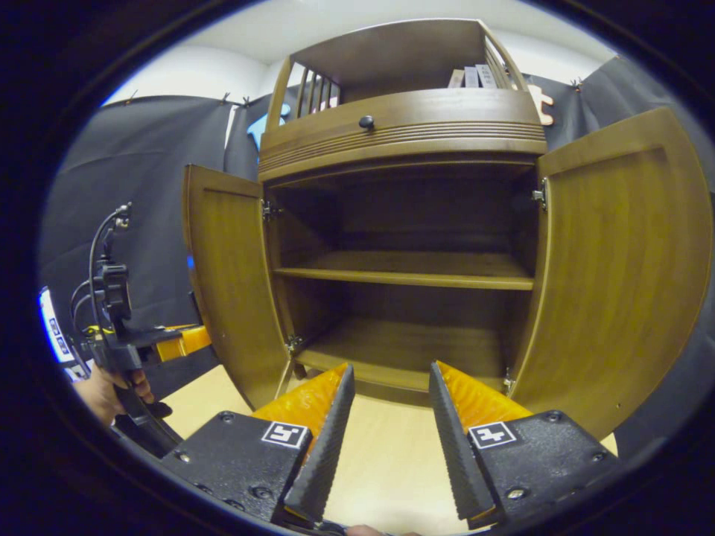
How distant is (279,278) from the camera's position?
53.3cm

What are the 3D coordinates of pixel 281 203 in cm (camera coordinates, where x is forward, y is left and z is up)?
(52.5, 18.2, 17.0)

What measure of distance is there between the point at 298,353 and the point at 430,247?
0.49 metres

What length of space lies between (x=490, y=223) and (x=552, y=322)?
410 mm

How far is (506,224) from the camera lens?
539 millimetres

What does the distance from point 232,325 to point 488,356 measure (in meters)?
0.57

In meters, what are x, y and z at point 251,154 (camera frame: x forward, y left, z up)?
(1.029, 0.573, 0.662)

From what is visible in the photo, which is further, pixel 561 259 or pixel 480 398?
pixel 561 259

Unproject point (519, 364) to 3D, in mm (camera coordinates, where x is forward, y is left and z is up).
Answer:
(312, -274, -191)

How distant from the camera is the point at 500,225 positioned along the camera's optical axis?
0.55 m

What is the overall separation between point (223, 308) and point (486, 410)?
39.1cm

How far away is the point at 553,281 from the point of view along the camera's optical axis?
0.24m

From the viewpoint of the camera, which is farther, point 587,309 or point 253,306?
point 253,306

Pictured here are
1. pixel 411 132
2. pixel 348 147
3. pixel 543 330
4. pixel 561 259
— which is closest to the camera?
pixel 561 259

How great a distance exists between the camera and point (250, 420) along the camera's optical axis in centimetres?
6.9

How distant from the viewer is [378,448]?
1.215 feet

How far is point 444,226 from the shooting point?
61.7cm

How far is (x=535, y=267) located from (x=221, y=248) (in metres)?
0.51

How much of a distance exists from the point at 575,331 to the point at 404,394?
0.49 meters

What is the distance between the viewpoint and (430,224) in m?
0.63

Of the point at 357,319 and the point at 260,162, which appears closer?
the point at 260,162

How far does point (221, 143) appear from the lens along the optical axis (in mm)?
924

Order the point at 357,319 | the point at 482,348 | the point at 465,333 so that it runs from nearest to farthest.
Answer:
the point at 482,348 < the point at 465,333 < the point at 357,319
